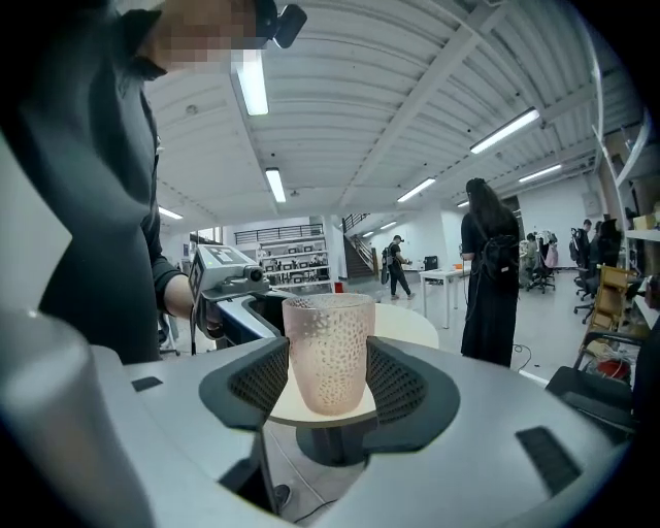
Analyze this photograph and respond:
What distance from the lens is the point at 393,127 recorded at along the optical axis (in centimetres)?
169.9

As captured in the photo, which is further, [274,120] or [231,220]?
[231,220]

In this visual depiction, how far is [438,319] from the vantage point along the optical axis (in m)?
2.172

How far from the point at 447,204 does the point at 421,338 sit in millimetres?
5628

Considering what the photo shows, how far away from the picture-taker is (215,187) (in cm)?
271.3

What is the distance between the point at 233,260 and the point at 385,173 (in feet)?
12.688

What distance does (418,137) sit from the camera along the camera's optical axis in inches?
78.76

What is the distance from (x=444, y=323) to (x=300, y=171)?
366.4cm

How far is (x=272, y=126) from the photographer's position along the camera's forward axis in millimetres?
1659

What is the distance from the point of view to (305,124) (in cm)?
172.7

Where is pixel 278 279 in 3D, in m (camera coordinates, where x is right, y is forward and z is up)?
(-1.349, 4.225, -0.591)

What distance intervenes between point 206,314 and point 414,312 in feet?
3.081

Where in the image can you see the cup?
(328, 350)

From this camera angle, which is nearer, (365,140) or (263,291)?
(263,291)

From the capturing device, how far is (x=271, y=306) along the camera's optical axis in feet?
0.684

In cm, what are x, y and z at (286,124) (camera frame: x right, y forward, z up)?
(-55.0, 166.9, 181.2)

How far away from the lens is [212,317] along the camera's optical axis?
0.151 m

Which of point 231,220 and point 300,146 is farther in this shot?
point 231,220
